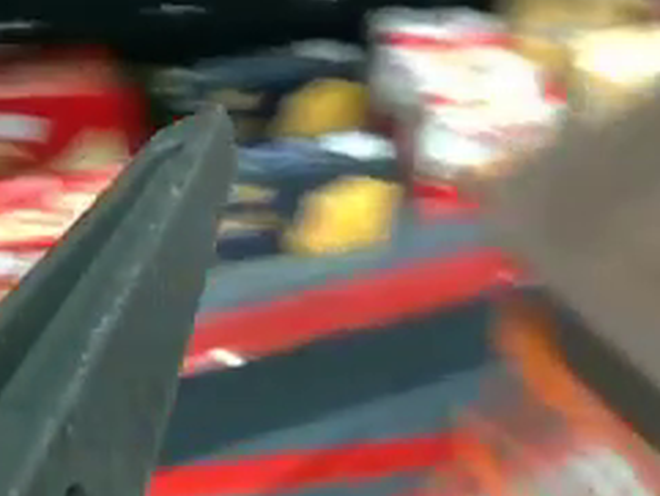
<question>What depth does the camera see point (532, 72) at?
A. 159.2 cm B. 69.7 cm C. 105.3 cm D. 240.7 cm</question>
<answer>B. 69.7 cm</answer>
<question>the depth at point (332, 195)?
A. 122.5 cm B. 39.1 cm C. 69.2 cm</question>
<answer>C. 69.2 cm</answer>
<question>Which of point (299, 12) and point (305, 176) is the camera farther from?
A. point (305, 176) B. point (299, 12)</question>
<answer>B. point (299, 12)</answer>
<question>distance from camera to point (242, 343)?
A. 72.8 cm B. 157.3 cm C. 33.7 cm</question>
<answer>A. 72.8 cm</answer>
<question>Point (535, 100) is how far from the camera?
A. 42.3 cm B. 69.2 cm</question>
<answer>B. 69.2 cm</answer>
